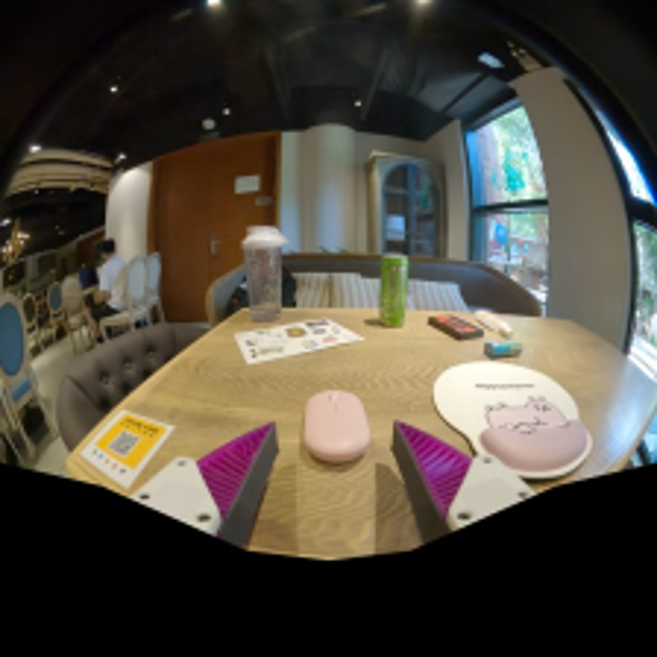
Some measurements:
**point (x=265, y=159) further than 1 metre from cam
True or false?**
True

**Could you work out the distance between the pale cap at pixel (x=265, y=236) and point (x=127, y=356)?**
0.50 metres

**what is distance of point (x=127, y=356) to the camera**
0.54 metres

